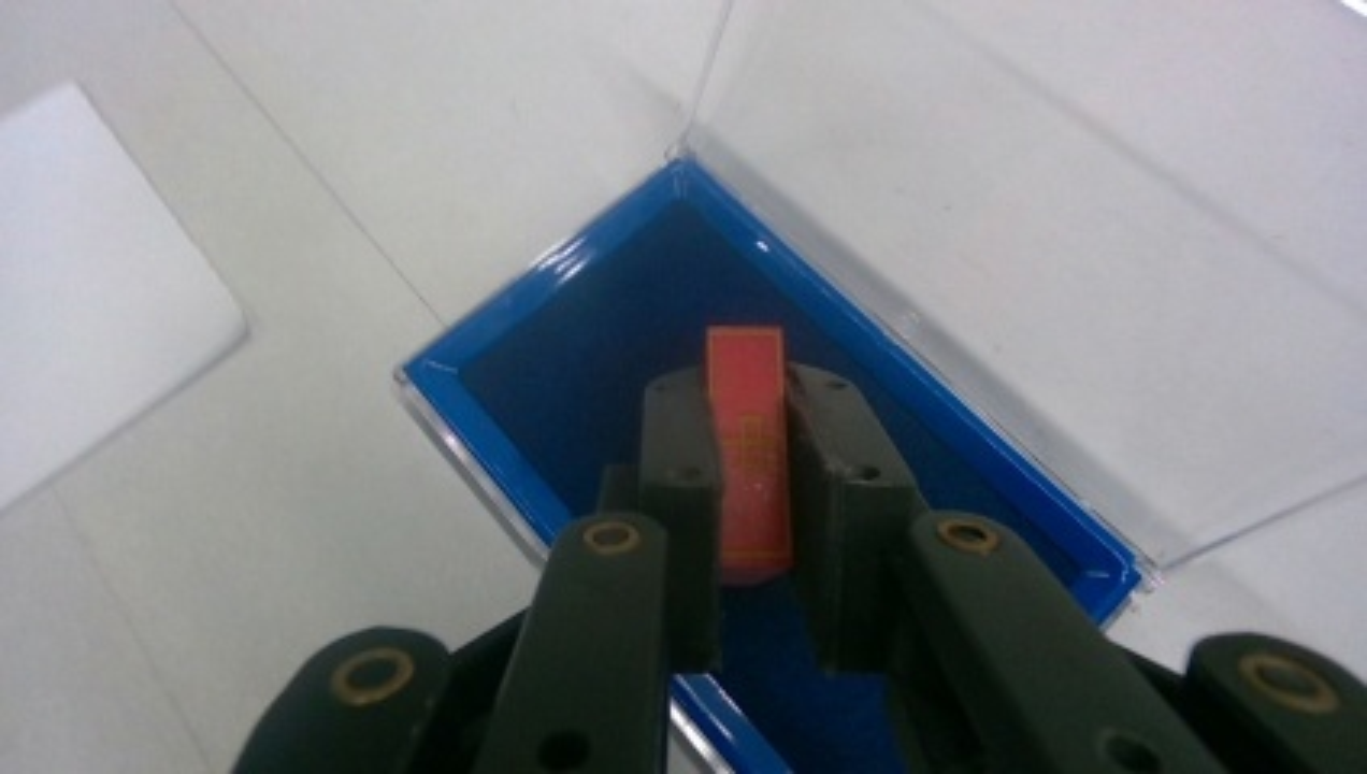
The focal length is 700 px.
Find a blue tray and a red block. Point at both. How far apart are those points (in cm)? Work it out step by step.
Blue tray: pixel (523, 385), depth: about 15.0 cm
Red block: pixel (746, 362), depth: about 10.0 cm
Difference in the image plane: about 4.3 cm
Depth difference = 15.0 - 10.0 = 5.0 cm
Distance = sqrt(difference in the image plane^2 + depth difference^2) = sqrt(4.3^2 + 5.0^2) = 6.6 cm
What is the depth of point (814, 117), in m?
0.19
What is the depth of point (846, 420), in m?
0.09
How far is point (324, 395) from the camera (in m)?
0.17
